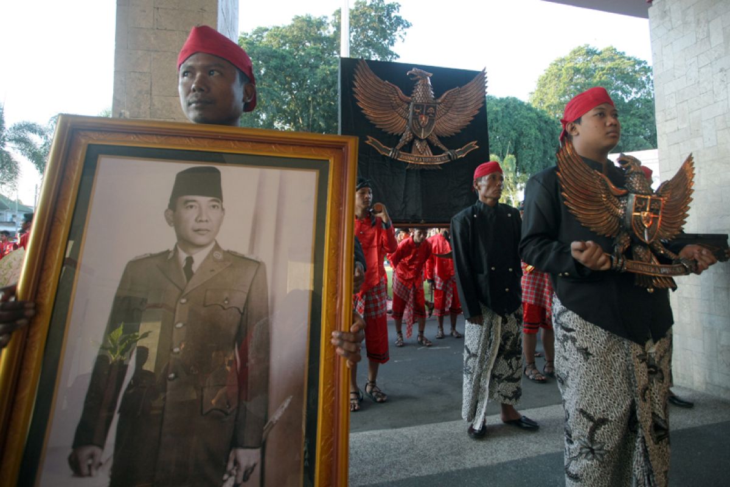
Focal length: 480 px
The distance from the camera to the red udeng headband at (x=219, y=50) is 1.45 meters.
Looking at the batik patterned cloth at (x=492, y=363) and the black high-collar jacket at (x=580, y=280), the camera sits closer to the black high-collar jacket.
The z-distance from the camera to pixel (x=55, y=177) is 1.10 meters.
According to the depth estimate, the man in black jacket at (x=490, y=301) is 2.63 meters from the camera.
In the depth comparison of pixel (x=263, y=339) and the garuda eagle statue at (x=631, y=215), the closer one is pixel (x=263, y=339).
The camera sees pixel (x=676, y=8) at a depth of 3.29 meters.
